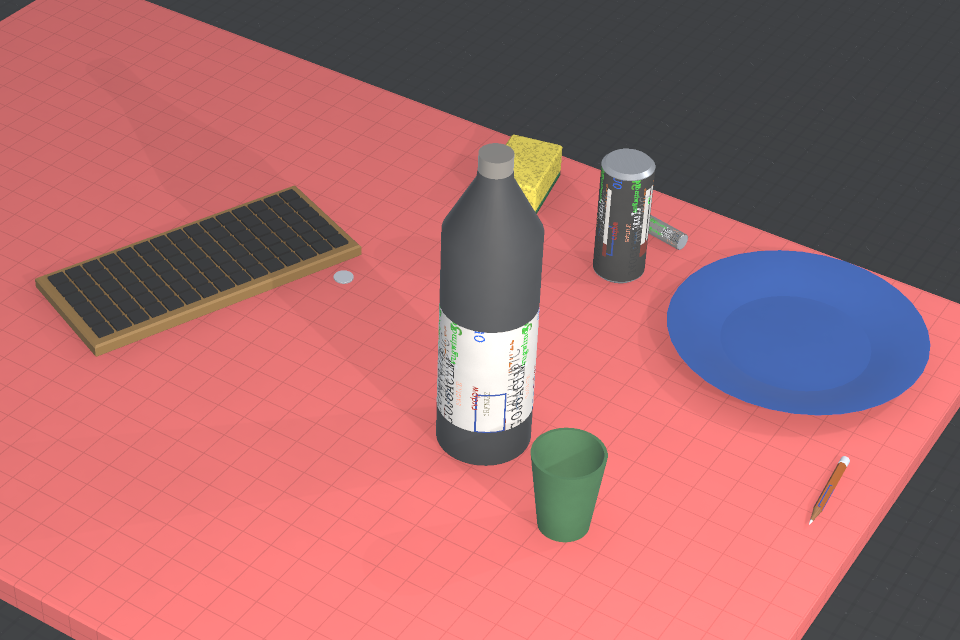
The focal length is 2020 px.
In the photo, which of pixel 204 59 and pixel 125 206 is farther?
pixel 204 59

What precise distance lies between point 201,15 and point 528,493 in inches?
93.52

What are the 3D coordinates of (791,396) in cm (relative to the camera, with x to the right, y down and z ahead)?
(29.4, 7.2, 191.3)

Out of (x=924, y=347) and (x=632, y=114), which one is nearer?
(x=924, y=347)

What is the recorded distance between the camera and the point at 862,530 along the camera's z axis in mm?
1787

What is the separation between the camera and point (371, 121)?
2274 mm

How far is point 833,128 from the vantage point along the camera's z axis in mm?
3740

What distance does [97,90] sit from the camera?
7.564ft

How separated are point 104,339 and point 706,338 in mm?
582

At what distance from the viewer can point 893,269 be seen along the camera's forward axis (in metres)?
3.41

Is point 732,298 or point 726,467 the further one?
point 732,298

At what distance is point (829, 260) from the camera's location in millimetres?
2064

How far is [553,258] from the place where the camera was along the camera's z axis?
2.08 metres

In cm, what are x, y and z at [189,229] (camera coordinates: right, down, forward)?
(-29.8, -9.3, 207.4)

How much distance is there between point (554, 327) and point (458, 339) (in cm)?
25.8

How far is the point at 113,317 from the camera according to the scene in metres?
1.96

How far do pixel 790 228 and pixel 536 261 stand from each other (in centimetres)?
183.9
